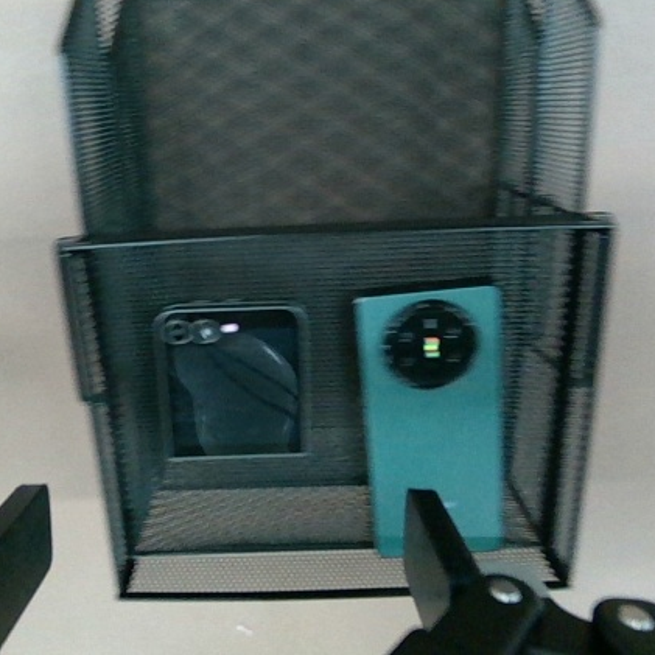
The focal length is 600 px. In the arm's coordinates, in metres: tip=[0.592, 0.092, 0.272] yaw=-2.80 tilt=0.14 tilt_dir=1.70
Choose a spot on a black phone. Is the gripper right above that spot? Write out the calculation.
Black phone: at (232, 383)
Where the gripper would land: (256, 335)
Error right in the picture ≈ -0.012 m
Error up in the picture ≈ -0.025 m
Picture right, in the arm's axes = (cos(yaw), sin(yaw)) = (cos(-2.80), sin(-2.80)) = (-0.942, -0.335)
Picture up, in the arm's axes = (-sin(yaw), cos(yaw)) = (0.335, -0.942)
Move = error right × picture right + error up × picture up = -0.012 × (-0.942, -0.335) + (-0.025) × (0.335, -0.942) = (0.003, 0.028) m
New position = tip + move = (0.592, 0.092) + (0.003, 0.028) = (0.595, 0.120) m
Distance to move = √(0.003² + 0.028²) = 0.028 m
Lined up (within 0.02 m)? 0.028 ≥ 0.02, so no
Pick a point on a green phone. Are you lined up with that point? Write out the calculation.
Green phone: at (431, 422)
Where the gripper would land: (256, 335)
Error right in the picture ≈ 0.087 m
Error up in the picture ≈ -0.045 m
Picture right, in the arm's axes = (cos(yaw), sin(yaw)) = (cos(-2.80), sin(-2.80)) = (-0.942, -0.335)
Picture up, in the arm's axes = (-sin(yaw), cos(yaw)) = (0.335, -0.942)
Move = error right × picture right + error up × picture up = 0.087 × (-0.942, -0.335) + (-0.045) × (0.335, -0.942) = (-0.097, 0.013) m
New position = tip + move = (0.592, 0.092) + (-0.097, 0.013) = (0.495, 0.105) m
Distance to move = √((-0.097)² + 0.013²) = 0.098 m
Lined up (within 0.02 m)? 0.098 ≥ 0.02, so no
